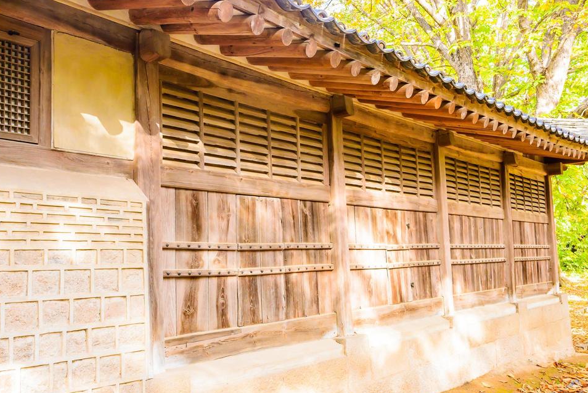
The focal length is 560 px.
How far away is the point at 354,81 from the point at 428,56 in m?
11.9

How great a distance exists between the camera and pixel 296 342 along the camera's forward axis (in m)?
5.15

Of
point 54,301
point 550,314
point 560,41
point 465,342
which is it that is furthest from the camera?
point 560,41

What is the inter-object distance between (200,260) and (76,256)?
1170 millimetres

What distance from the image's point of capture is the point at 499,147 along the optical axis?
354 inches

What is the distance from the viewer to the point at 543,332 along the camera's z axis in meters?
9.78

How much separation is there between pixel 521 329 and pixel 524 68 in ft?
28.2

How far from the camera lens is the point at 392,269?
21.6 feet

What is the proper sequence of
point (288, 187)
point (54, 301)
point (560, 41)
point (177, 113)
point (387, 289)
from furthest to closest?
point (560, 41), point (387, 289), point (288, 187), point (177, 113), point (54, 301)

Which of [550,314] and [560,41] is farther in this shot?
[560,41]

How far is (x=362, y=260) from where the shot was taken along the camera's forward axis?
6151 millimetres

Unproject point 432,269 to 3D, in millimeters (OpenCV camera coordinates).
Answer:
(1805, 952, 7326)

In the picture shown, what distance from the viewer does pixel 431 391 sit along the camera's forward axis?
6.84 meters

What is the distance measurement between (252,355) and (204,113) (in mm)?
2030

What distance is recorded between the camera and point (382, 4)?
14561 mm

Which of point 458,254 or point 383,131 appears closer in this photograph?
point 383,131

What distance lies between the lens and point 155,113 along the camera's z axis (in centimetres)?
409

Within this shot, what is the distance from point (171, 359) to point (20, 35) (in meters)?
2.41

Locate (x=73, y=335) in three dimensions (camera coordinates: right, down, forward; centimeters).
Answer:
(-131, 83, 332)

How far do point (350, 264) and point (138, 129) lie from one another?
2.87 meters

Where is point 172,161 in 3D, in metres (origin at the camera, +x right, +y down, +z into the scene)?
(-0.93, -0.27, 4.28)

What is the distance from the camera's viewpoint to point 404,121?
694 centimetres

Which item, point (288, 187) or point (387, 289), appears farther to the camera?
point (387, 289)
